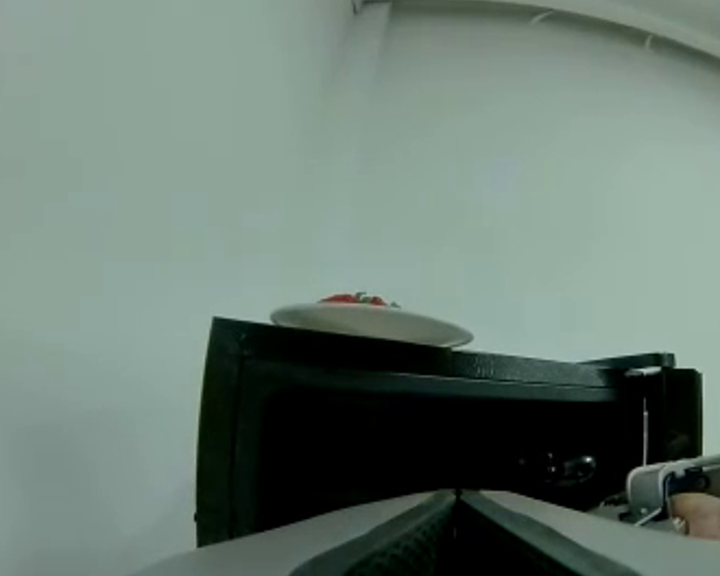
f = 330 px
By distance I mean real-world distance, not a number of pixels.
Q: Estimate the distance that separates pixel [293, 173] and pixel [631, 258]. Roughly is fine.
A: 115 centimeters
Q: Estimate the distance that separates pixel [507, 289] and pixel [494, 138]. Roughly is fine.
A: 58 centimeters
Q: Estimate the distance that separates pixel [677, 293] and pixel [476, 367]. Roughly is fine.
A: 113 centimeters
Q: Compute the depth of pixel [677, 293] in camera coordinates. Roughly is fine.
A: 78 centimeters
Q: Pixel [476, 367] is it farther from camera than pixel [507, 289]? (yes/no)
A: no
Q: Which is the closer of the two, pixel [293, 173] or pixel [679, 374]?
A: pixel [679, 374]
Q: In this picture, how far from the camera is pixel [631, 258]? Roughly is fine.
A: 86 centimeters
